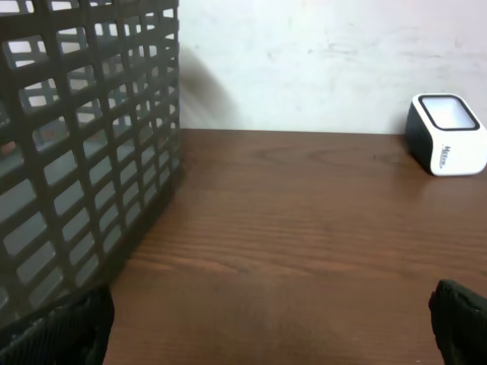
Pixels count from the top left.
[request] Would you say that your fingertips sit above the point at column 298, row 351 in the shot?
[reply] Yes.
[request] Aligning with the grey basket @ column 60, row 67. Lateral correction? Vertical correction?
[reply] Left 12 cm and up 5 cm.
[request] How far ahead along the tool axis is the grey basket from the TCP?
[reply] 13 cm.
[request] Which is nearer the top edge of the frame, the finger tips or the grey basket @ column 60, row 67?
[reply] The grey basket @ column 60, row 67.
